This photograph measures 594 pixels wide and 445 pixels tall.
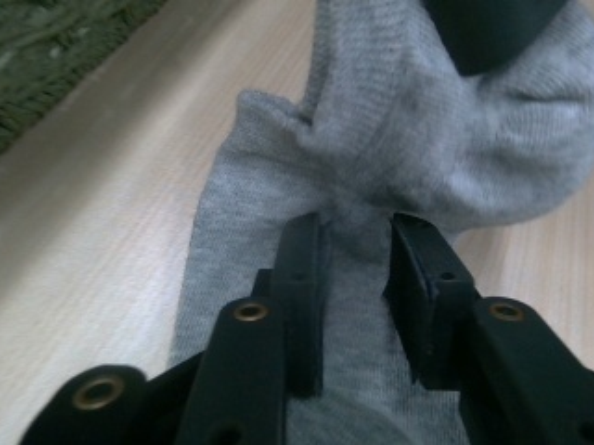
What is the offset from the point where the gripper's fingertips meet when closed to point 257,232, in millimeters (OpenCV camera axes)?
(-26, -4, -12)

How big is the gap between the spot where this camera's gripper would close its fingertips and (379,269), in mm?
12

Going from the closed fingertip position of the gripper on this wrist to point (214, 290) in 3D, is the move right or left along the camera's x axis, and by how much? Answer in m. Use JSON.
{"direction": "left", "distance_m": 0.036}

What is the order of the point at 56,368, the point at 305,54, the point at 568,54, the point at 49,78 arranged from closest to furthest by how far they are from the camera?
the point at 568,54
the point at 56,368
the point at 49,78
the point at 305,54

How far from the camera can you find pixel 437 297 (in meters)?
0.07

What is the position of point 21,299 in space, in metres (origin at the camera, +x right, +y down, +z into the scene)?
(-0.065, 0.018, 0.097)

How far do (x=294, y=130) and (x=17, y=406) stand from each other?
8.3cm

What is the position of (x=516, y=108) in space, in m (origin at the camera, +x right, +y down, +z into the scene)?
(0.041, -0.021, 0.072)

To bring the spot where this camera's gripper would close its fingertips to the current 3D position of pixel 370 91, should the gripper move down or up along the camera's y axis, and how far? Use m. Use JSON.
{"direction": "up", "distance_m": 0.031}

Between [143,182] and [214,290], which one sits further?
[143,182]

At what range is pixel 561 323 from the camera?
0.407 feet

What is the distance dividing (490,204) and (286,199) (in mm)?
46

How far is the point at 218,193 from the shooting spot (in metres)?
0.10

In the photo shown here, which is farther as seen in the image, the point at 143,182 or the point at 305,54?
the point at 305,54

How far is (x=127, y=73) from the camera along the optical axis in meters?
0.14

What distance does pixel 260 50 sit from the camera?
0.504 ft

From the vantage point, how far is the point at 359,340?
9.8 cm

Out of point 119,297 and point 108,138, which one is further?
point 108,138

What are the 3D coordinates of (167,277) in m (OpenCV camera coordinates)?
(-0.033, 0.014, 0.106)

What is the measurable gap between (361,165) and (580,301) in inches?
3.95

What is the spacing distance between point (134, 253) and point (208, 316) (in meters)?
0.03

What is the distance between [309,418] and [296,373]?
31mm

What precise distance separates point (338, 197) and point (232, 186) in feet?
0.09

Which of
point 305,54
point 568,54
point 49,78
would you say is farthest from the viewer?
point 305,54

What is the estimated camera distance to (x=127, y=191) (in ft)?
0.38

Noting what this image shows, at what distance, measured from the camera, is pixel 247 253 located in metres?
0.10

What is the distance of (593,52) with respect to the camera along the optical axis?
6.8 centimetres
